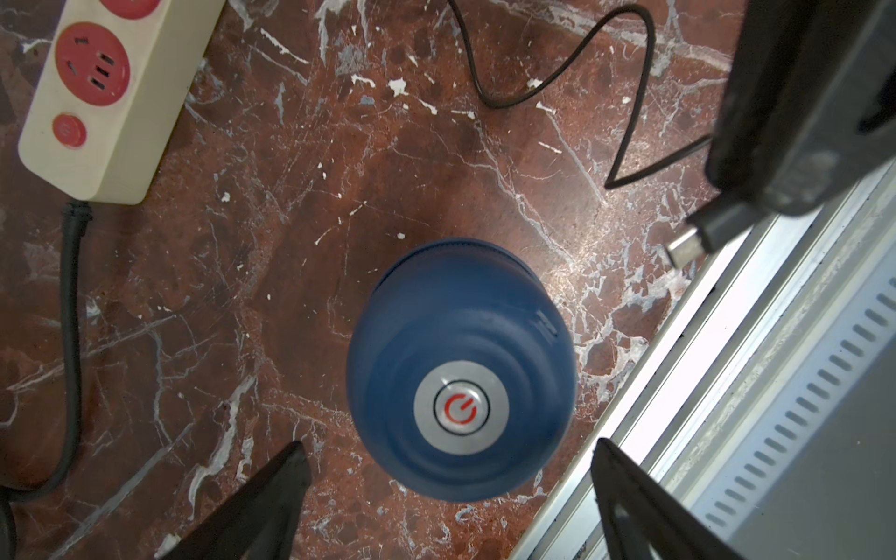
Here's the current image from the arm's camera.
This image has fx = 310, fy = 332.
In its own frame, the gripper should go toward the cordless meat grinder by 0 centimetres right and 2 centimetres up.
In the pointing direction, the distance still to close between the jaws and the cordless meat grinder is 1 centimetre.
